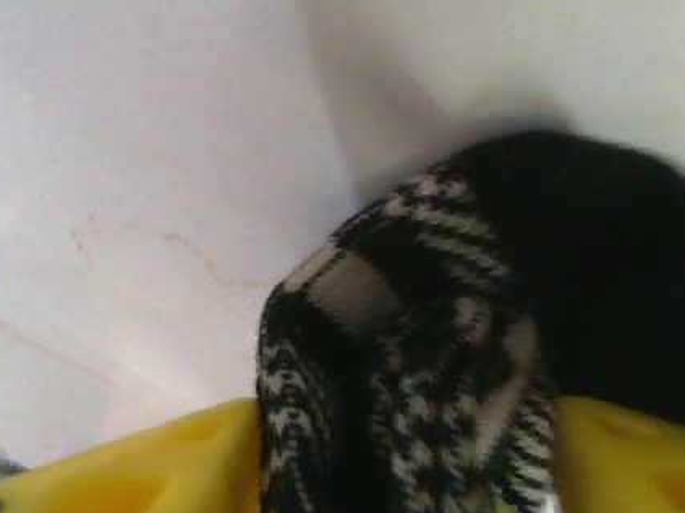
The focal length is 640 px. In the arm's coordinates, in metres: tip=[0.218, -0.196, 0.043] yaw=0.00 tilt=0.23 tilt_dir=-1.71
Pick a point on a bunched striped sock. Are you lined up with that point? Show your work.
Bunched striped sock: at (415, 293)
Spot straight below the gripper: (412, 307)
Error right in the picture: about 0.000 m
Error up in the picture: about 0.018 m
Picture right, in the arm's axes = (cos(yaw), sin(yaw)) = (cos(0.00), sin(0.00)) = (1.000, 0.000)
Picture up, in the arm's axes = (-sin(yaw), cos(yaw)) = (0.000, 1.000)
Move = error right * picture right + error up * picture up = 0.000 * (1.000, 0.000) + 0.018 * (0.000, 1.000) = (0.000, 0.018) m
New position = tip + move = (0.218, -0.196) + (0.000, 0.018) = (0.218, -0.178) m
Distance to move = sqrt(0.000^2 + 0.018^2) = 0.018 m
Lined up (within 0.02 m)? 0.018 < 0.02, so yes
